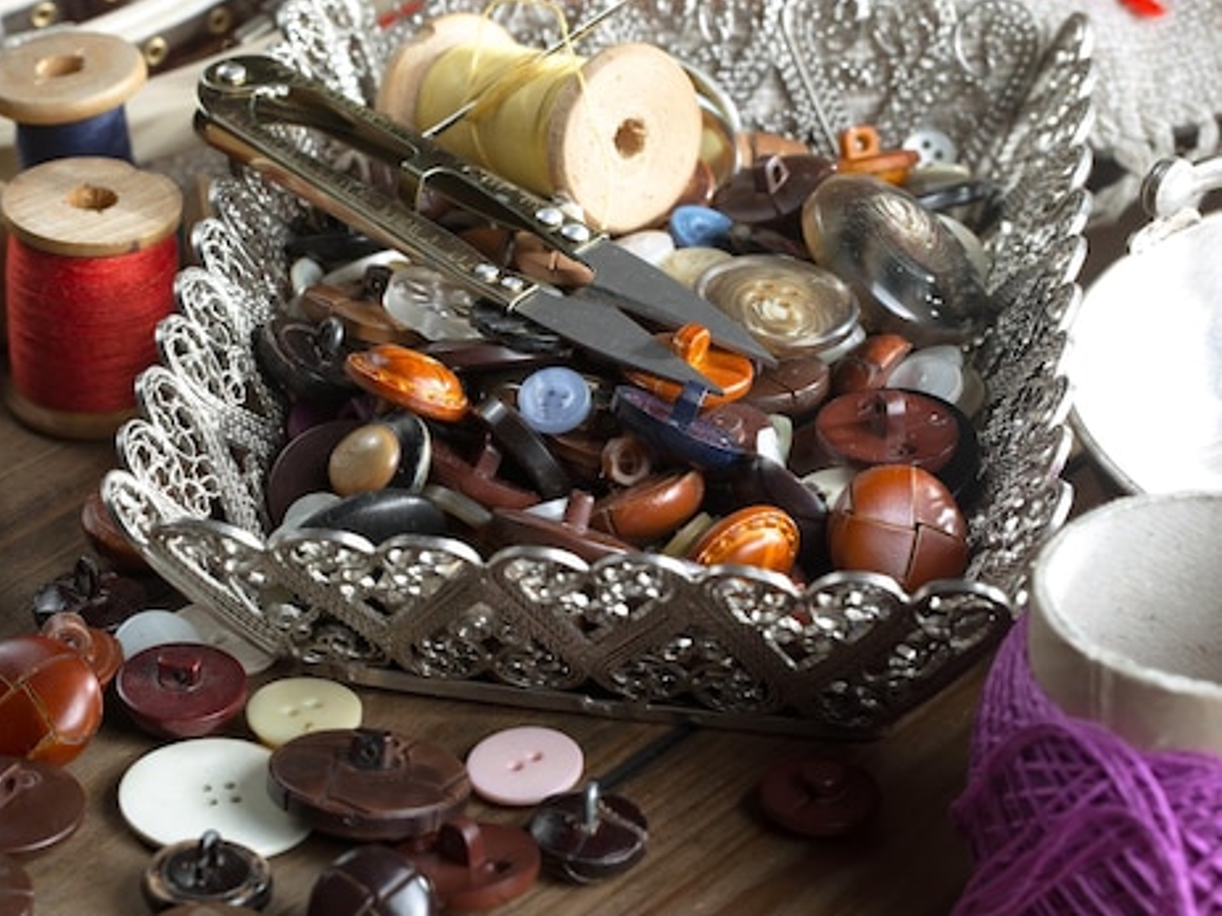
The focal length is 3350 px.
The estimated width of the red thread near (85,323) is 3.3 cm.
The real-world length of the scissors near (471,188) comes to approximately 11.2 cm.
In real life, the spool of red thread near (85,289) is about 5.1 cm long.
Width-wise, the spool of red thread near (85,289) comes in at 3.1 cm.
Measured end to end, the wooden thread spool with beige thread near (555,117) is approximately 5.9 cm.
